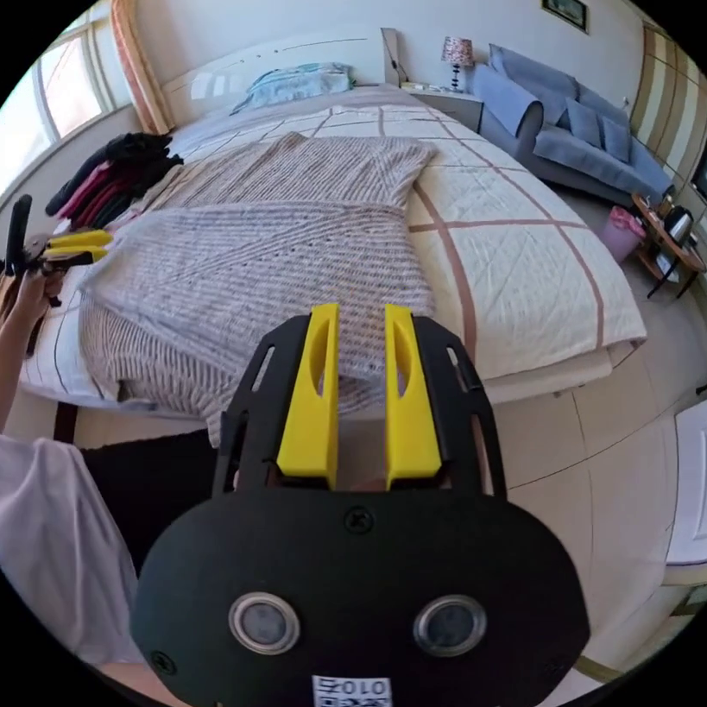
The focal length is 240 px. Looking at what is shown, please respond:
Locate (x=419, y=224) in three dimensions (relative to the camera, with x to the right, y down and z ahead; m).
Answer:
(0.076, -0.148, 0.245)

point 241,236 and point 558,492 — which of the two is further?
point 558,492

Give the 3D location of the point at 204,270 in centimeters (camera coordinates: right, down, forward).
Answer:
(-15.7, -8.4, 21.5)

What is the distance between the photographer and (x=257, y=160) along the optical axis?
0.37m

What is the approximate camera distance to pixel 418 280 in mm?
188

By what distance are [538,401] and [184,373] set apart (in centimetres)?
96.7

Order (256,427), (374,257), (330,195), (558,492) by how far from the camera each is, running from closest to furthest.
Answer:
1. (256,427)
2. (374,257)
3. (330,195)
4. (558,492)

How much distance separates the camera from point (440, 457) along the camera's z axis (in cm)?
6.3

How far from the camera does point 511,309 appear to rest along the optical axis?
198mm

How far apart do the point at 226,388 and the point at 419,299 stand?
8.12 inches

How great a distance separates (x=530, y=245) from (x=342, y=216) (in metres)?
0.22

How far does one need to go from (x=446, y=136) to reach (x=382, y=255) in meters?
0.52

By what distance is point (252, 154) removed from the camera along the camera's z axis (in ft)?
1.38

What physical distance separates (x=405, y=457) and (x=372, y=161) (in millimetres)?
436

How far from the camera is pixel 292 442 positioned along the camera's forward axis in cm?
6.7

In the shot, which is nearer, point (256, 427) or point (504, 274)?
point (256, 427)

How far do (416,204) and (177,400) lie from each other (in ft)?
1.28

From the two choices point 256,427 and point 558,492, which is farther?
point 558,492

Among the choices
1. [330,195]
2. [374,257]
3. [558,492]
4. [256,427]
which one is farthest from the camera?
[558,492]

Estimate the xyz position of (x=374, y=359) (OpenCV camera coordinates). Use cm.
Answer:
(1.5, 0.5, 18.0)

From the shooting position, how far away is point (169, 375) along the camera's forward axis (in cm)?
23.0

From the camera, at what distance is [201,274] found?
21.4cm

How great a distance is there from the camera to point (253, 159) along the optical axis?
1.230ft
